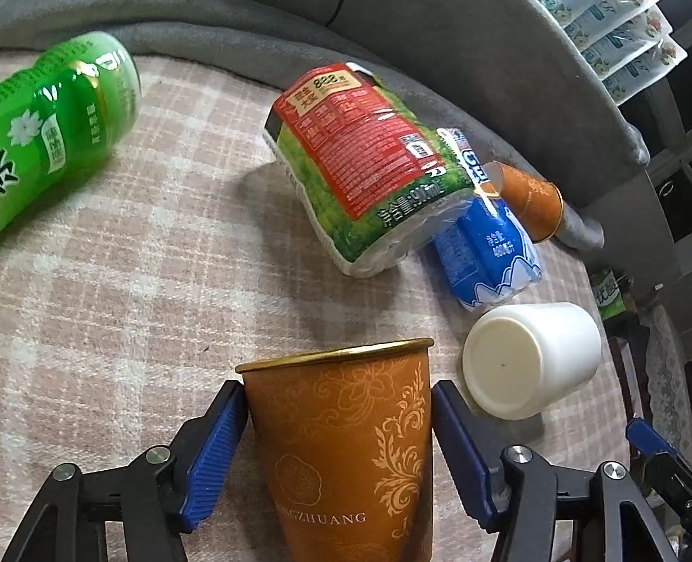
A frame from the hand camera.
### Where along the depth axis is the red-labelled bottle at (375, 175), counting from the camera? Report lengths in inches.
5.6 inches

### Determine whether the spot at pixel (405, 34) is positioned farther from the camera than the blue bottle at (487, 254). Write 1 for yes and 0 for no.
1

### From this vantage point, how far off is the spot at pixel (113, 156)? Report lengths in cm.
15.0 centimetres

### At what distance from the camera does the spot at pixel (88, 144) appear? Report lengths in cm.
11.2 centimetres

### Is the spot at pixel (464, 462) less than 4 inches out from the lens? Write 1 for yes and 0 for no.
1

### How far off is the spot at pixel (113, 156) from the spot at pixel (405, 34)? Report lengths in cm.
25.4 centimetres

